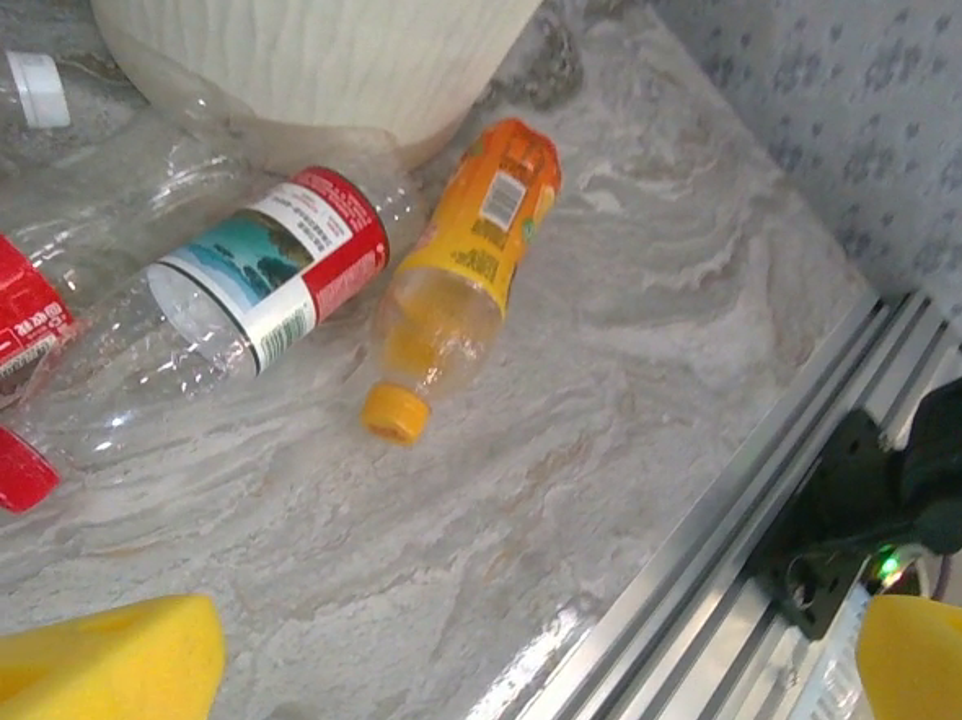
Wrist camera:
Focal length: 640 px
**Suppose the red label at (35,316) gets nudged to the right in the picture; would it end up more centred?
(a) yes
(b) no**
a

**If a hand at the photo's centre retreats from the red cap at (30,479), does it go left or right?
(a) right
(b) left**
a

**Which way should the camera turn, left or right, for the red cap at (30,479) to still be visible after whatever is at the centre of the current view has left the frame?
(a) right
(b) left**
b

